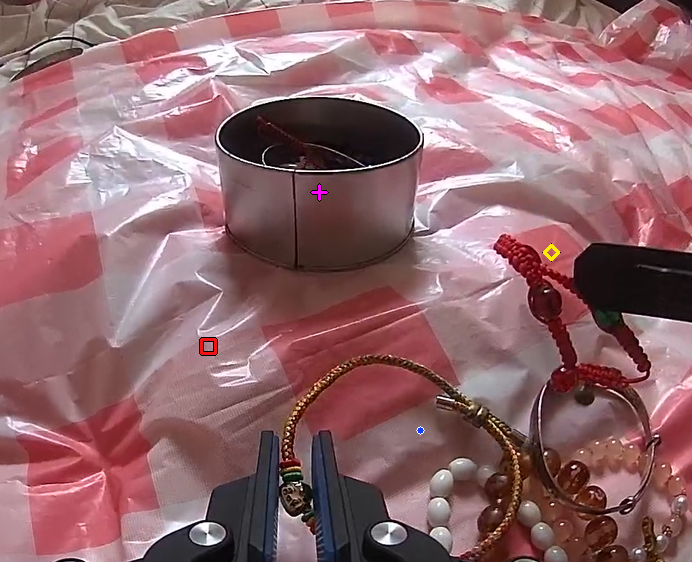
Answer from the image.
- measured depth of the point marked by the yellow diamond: 21 centimeters
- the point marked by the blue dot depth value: 15 centimeters
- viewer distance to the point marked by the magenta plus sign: 18 centimeters
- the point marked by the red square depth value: 16 centimeters
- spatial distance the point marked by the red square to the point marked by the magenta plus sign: 7 centimeters
